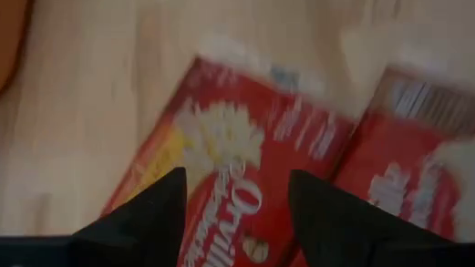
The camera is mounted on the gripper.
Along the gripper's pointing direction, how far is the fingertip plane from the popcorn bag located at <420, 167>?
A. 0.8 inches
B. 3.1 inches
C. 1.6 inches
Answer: A. 0.8 inches
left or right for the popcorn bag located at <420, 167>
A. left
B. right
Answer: B. right
